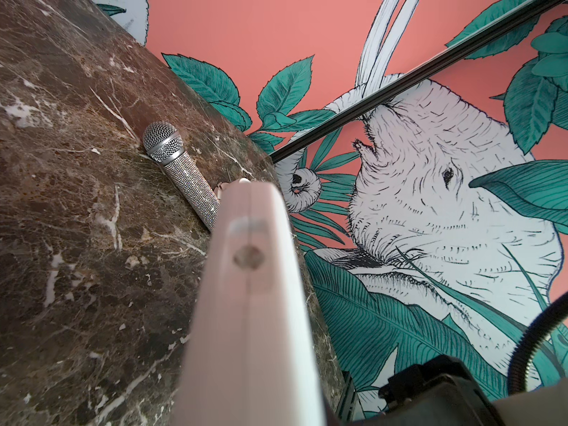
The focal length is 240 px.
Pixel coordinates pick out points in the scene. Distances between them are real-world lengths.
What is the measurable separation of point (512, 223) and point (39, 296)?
3.042 feet

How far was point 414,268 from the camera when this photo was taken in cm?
75.2

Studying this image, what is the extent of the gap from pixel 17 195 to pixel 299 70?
2.114ft

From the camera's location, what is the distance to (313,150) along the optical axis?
92.9 centimetres

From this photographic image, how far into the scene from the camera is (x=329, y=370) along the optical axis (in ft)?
2.084

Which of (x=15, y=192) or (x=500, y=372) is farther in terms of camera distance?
(x=500, y=372)

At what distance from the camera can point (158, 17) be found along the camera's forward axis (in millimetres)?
406

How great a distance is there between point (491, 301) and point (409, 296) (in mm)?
178

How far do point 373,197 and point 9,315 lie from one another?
83.7 centimetres

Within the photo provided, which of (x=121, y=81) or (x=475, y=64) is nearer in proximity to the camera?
(x=121, y=81)

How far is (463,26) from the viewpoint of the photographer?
2.409 ft

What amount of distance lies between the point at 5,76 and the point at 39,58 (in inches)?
1.97

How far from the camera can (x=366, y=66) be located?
0.727m

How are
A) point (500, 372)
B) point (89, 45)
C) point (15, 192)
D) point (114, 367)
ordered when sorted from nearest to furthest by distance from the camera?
point (15, 192), point (114, 367), point (89, 45), point (500, 372)

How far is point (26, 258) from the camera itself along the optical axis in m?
0.159

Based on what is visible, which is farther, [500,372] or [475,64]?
[475,64]

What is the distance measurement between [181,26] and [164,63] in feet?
0.274

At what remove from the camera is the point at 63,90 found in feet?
0.752

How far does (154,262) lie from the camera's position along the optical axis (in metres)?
0.263

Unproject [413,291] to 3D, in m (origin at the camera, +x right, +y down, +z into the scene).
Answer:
(0.367, 0.211, 0.744)

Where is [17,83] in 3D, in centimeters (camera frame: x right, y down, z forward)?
(-24.7, -11.2, 19.1)

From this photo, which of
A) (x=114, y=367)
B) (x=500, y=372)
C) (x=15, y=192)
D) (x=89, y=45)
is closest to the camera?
(x=15, y=192)

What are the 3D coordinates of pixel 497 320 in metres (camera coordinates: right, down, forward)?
(0.526, 0.249, 0.671)
